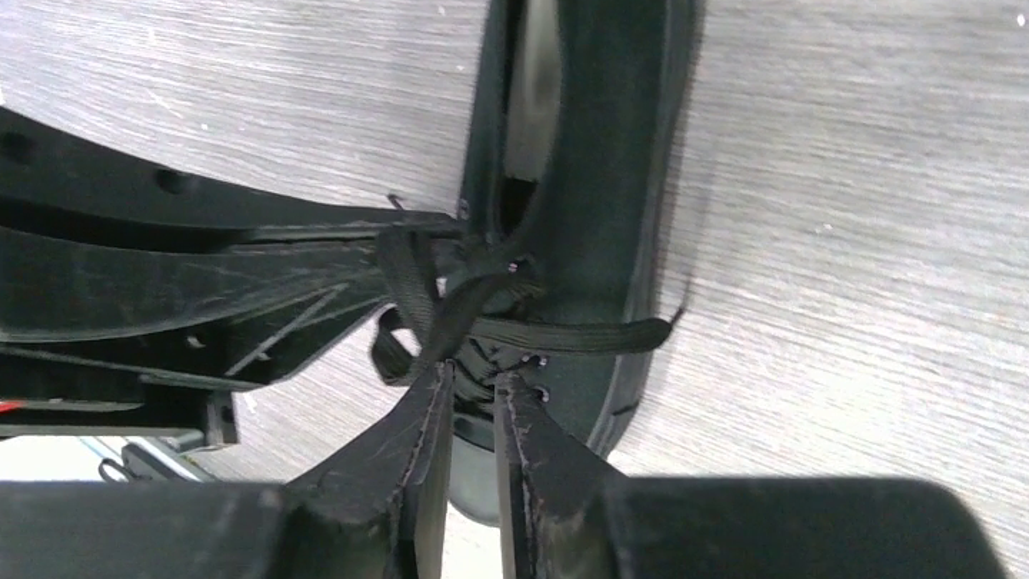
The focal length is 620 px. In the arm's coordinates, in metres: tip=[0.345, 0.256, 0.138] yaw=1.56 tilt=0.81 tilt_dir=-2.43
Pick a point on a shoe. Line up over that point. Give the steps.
Shoe: pixel (545, 313)
Going straight down, the gripper lands at: (621, 294)
Gap right in the image ≈ -0.021 m
Gap up in the image ≈ -0.007 m
Image right, in the arm's axes = (cos(yaw), sin(yaw)) = (cos(1.56), sin(1.56)) = (0.011, 1.000)
Image up, in the arm's axes = (-sin(yaw), cos(yaw)) = (-1.000, 0.011)
Move = gap right × image right + gap up × image up = -0.021 × (0.011, 1.000) + (-0.007) × (-1.000, 0.011) = (0.007, -0.021) m
New position = tip + move = (0.345, 0.256) + (0.007, -0.021) = (0.352, 0.235) m
Length of the move = √(0.007² + (-0.021)²) = 0.022 m
Lined up to begin with (within 0.02 m)? 0.022 ≥ 0.02, so no
